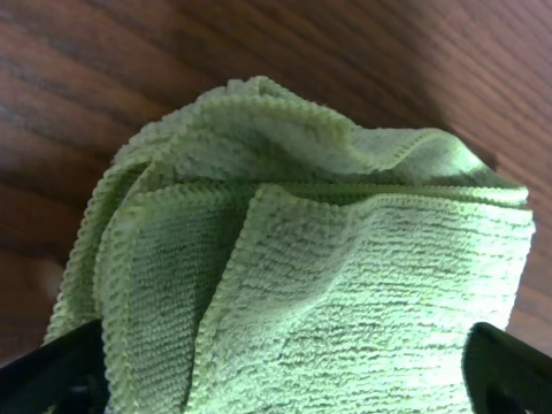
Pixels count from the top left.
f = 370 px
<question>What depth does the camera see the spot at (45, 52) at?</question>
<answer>Somewhere near 8.6 cm.</answer>
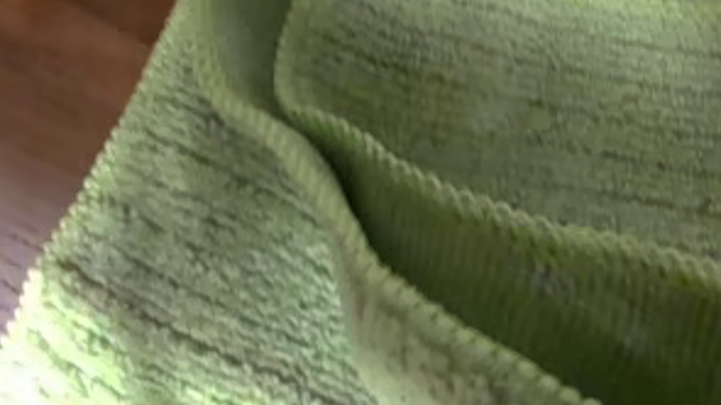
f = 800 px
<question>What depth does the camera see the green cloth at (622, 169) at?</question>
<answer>Somewhere near 14.2 cm.</answer>
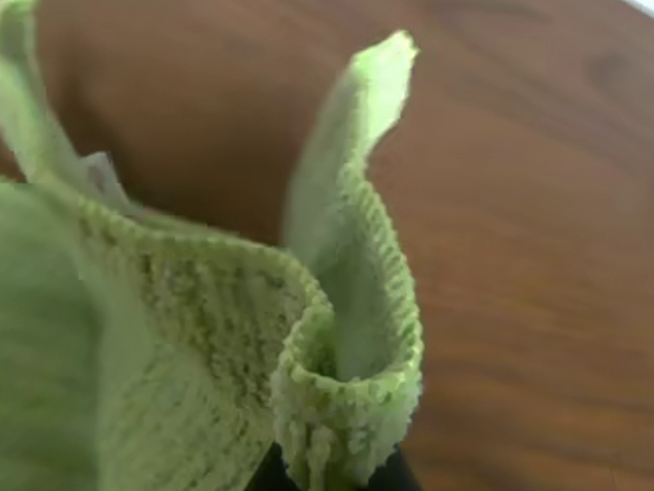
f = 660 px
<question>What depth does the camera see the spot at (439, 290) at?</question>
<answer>Somewhere near 28.1 cm.</answer>
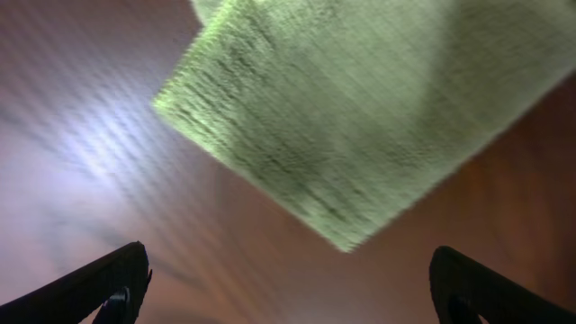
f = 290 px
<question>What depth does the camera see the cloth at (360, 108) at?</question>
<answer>Somewhere near 13.6 cm.</answer>
